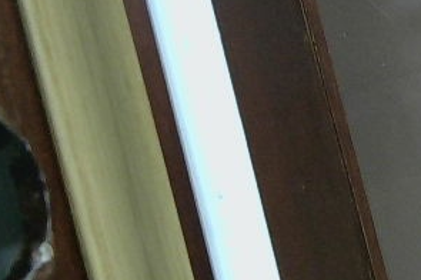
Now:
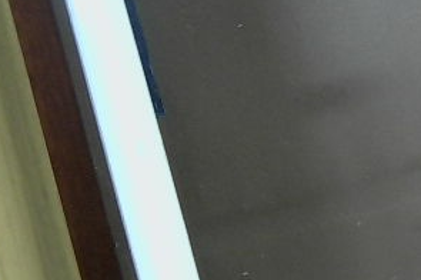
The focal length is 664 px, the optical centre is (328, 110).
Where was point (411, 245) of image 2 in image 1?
out of view
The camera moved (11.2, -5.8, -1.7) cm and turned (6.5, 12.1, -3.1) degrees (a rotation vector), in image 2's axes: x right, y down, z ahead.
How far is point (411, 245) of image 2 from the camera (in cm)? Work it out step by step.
In image 1: out of view, so can't triangulate
Depth by eye ~ 26.1 cm
